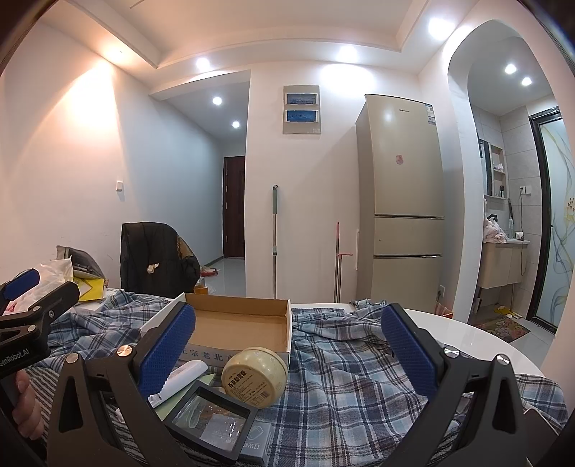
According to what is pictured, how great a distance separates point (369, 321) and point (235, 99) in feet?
9.653

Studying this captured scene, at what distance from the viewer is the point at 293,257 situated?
1.805m

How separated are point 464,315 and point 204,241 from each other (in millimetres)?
3874

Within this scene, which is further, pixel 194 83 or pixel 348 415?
pixel 194 83

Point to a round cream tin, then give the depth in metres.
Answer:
[256, 375], 0.197 metres

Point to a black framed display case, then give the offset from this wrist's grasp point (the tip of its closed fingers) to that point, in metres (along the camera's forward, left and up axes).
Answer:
(210, 418), offset (0.035, 0.080, -0.150)

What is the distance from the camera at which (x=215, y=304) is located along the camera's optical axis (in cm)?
44.9

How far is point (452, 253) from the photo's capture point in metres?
1.376

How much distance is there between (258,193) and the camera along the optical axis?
5.896ft

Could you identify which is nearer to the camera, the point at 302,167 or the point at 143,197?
the point at 302,167

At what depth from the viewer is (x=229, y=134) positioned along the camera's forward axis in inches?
149.79

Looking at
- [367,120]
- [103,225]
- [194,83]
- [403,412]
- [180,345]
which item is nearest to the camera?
[180,345]

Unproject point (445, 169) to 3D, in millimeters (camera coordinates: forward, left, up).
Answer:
(1427, -1323, 593)

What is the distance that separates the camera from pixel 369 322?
0.348 metres

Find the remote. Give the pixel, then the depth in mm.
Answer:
(179, 380), 196 mm

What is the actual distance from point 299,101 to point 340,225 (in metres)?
1.156

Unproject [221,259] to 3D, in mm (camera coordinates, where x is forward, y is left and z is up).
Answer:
(4456, 1361, -415)

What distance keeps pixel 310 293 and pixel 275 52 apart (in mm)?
2222

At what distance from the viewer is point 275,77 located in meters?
1.666

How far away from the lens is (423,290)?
126.5 centimetres
